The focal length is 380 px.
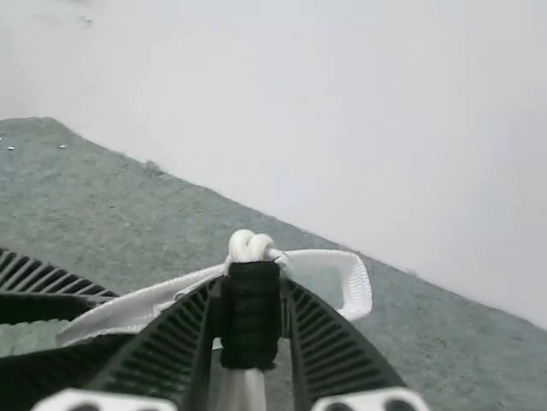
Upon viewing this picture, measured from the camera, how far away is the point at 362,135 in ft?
1.534

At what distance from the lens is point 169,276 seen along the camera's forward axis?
1.293ft

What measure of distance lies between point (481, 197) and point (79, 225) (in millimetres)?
453

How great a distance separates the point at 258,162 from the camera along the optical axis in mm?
533

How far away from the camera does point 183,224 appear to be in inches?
18.68

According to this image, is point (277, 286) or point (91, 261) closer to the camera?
point (277, 286)

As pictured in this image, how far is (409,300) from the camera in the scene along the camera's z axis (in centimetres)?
43.1

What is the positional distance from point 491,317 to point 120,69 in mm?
591

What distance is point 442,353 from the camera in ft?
1.215

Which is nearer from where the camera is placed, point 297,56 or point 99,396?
point 99,396

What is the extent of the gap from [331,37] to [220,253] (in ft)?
0.921

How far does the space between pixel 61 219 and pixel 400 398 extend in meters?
0.460

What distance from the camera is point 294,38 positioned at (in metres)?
0.462

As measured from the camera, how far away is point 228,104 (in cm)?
52.3

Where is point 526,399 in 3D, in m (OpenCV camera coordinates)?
(0.219, 0.172, 0.340)

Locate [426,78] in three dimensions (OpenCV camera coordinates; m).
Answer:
(0.156, -0.138, 0.417)

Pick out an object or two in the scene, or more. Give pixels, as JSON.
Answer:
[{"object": "white knot", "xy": [249, 247]}]

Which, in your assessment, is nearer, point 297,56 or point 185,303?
point 185,303
